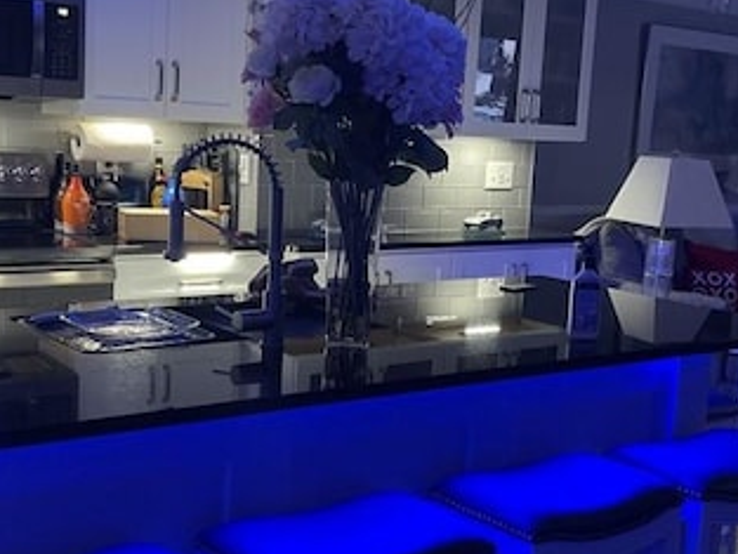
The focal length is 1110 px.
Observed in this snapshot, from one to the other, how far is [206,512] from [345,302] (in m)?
0.55

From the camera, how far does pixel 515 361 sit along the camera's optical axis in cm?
221

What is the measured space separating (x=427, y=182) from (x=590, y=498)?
10.4 ft

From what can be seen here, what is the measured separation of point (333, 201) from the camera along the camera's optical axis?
2.34 meters

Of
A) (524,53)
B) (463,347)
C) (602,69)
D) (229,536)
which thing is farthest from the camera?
(602,69)

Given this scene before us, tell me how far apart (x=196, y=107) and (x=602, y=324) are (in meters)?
2.27

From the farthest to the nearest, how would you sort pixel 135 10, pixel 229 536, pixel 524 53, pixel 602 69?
pixel 602 69 → pixel 524 53 → pixel 135 10 → pixel 229 536

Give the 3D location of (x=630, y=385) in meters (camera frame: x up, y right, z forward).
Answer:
(-0.27, 0.65, 2.75)

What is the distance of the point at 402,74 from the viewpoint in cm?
216

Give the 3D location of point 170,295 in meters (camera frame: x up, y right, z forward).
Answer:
(-0.07, -0.73, 4.11)

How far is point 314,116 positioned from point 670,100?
462 cm

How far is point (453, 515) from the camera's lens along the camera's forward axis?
214 cm

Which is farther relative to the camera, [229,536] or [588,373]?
[588,373]

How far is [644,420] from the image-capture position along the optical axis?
2.81 metres

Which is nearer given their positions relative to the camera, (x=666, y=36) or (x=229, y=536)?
(x=229, y=536)

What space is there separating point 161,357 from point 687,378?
1411mm

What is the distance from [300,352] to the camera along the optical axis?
7.23 ft

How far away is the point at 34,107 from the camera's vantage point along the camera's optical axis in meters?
4.31

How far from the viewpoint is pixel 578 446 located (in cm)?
266

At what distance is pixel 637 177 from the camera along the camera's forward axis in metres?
4.32

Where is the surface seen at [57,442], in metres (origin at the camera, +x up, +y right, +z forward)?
(-0.25, -0.48, 1.69)

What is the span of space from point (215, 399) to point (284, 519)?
0.30 meters

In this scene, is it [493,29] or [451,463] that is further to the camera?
[493,29]
